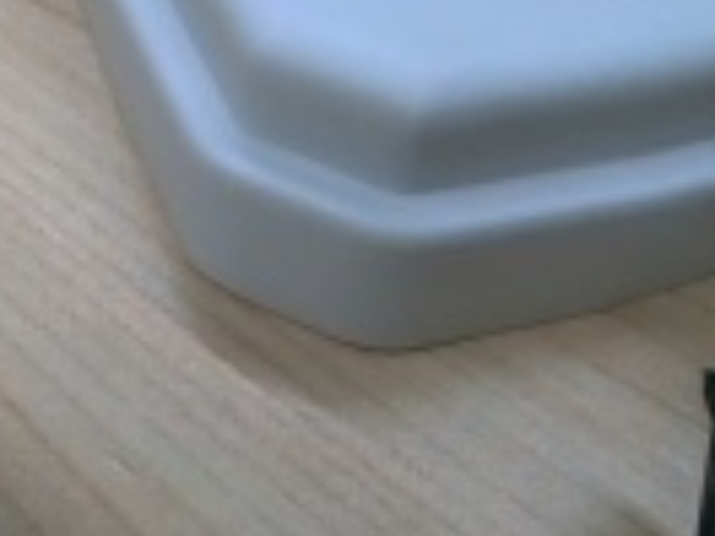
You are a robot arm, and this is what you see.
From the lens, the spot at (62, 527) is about 106 mm away.
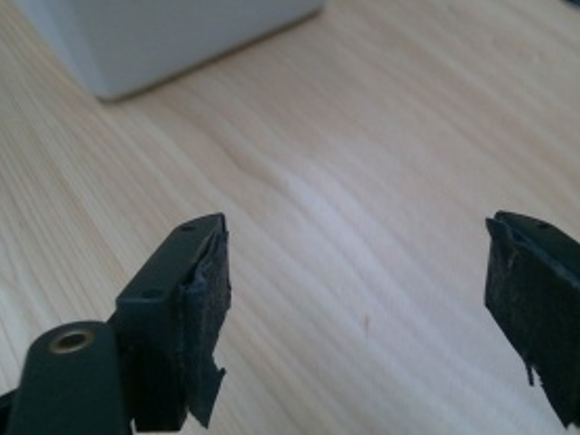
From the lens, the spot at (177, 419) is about 73 mm away.
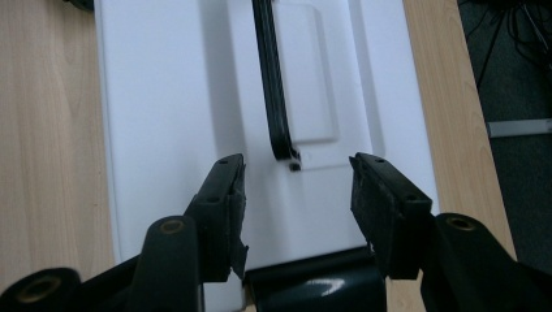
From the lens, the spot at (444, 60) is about 369 mm away.
